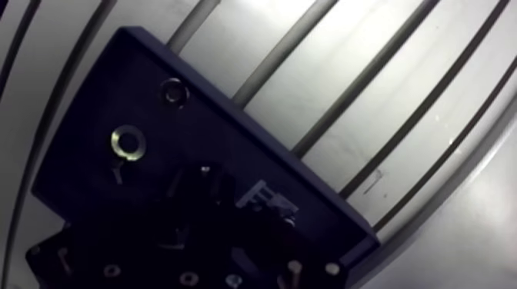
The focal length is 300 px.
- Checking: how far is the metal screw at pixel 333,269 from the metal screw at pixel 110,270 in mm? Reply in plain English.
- It comes to 76mm.
